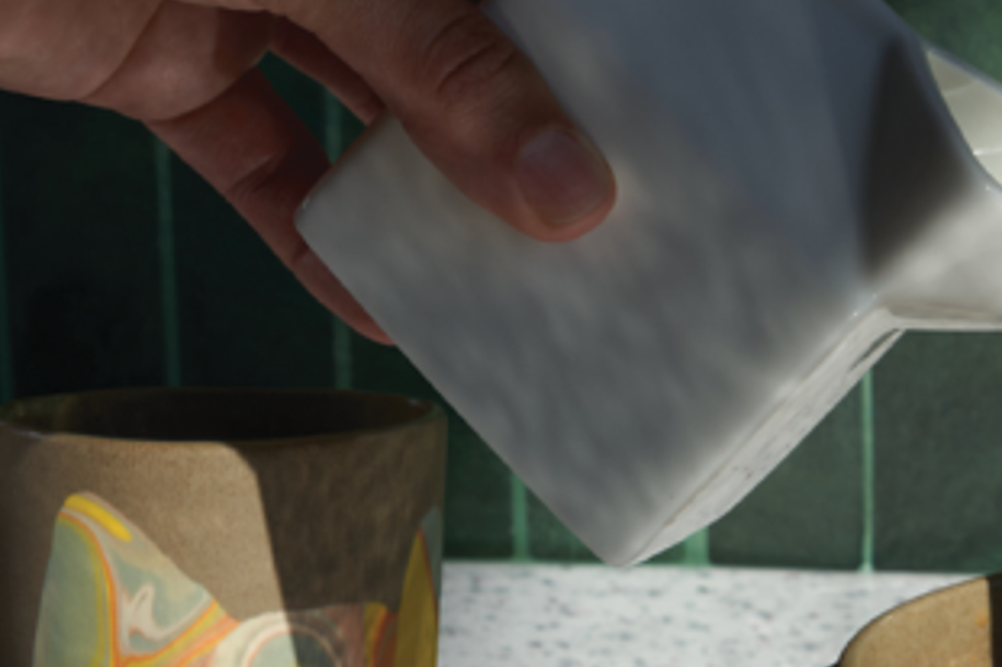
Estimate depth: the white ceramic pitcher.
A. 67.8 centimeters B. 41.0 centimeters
A.
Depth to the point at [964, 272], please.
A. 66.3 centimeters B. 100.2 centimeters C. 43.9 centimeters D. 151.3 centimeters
A.
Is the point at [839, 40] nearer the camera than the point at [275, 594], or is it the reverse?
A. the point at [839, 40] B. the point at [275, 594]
A.
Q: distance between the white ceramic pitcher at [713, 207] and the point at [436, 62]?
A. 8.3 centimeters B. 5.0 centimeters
B.
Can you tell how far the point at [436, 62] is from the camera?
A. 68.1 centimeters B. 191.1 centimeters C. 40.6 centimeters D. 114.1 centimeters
A.
